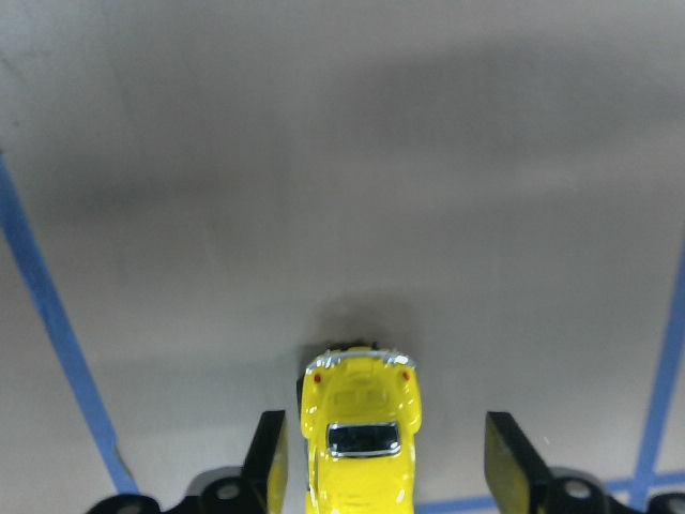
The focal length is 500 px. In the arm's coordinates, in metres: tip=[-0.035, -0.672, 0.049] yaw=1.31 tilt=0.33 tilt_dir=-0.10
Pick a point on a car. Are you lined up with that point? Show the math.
Car: pixel (358, 391)
Where the gripper would land: (376, 393)
Error right in the image ≈ -0.006 m
Error up in the image ≈ -0.001 m
Image right, in the arm's axes = (cos(yaw), sin(yaw)) = (cos(1.31), sin(1.31)) = (0.258, 0.966)
Image up, in the arm's axes = (-sin(yaw), cos(yaw)) = (-0.966, 0.258)
Move = error right × image right + error up × image up = -0.006 × (0.258, 0.966) + (-0.001) × (-0.966, 0.258) = (-0.001, -0.006) m
Target = tip + move = (-0.035, -0.672) + (-0.001, -0.006) = (-0.036, -0.678) m
Distance to move = √((-0.001)² + (-0.006)²) = 0.006 m
Lined up (within 0.02 m)? 0.006 < 0.02, so yes
